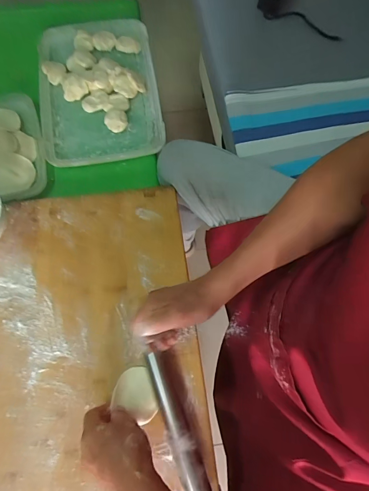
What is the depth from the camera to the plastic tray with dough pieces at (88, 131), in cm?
69.0
